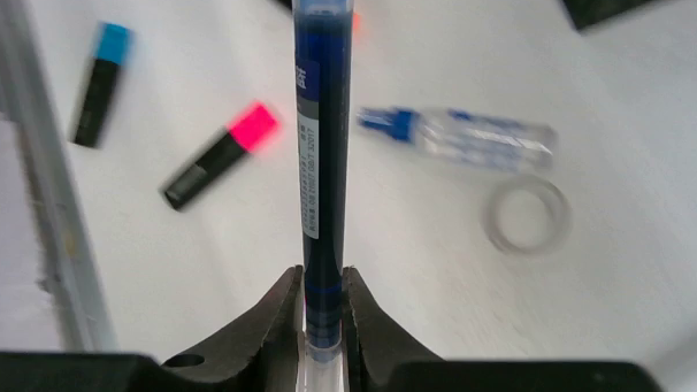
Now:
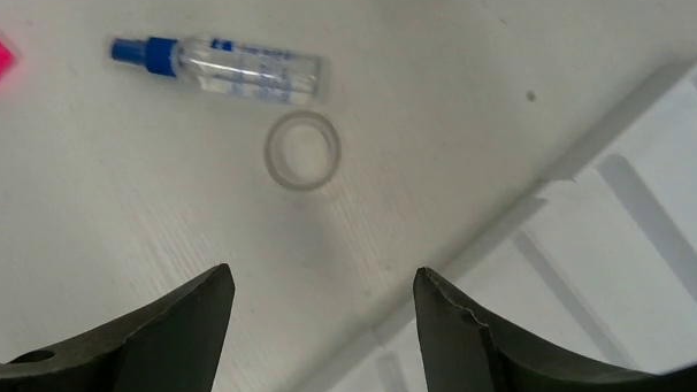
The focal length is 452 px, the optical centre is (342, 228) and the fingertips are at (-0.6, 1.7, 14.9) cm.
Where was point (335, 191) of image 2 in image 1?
[556, 261]
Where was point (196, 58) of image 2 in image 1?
[434, 128]
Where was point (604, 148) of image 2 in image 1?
out of view
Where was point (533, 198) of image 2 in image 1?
out of view
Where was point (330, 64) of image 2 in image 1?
[555, 137]
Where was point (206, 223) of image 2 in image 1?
[422, 277]
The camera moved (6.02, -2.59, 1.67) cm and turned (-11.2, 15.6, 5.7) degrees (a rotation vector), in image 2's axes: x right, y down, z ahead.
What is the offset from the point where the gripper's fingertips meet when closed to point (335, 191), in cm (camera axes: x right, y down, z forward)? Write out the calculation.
In image 1: (556, 261)
Lens distortion: small
Without the rotation = (556, 261) rotated by (11.2, -15.6, -5.7) degrees = (418, 159)
Parallax in x = 418 - 335 = 83 px
Pixels from centre = 418 - 342 = 76 px
Depth = (focal length * move right - pixels from centre * move ahead) / parallax = (452 * 6.02 - 76 * 1.67) / 83 = (2721.04 - 126.92) / 83 = 2594.12 / 83 = 31.3 cm
Right of the camera = (x - centre x) * depth / focal length = (335 - 342) * 31.3 / 452 = -0.5 cm
Down from the camera = (y - centre y) * depth / focal length = (191 - 228) * 31.3 / 452 = -2.6 cm
Offset = (right, down, depth) - fingertips = (-0.5, -2.6, 31.3) - (-0.6, 1.7, 14.9) = (0.1, -4.3, 16.4) cm
If I closed now, would that point be between the fingertips? no
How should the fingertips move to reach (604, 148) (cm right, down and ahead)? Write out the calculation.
In image 1: out of view, so can't triangulate
Depth by eye ≈ 27.7 cm
Right of the camera ≈ 16.3 cm
Down from the camera ≈ -5.0 cm
Offset = (right, down, depth) - fingertips = (16.3, -5.0, 27.7) - (-0.6, 1.7, 14.9) = (16.9, -6.7, 12.8) cm
If I closed now, would that point be between the fingertips? no
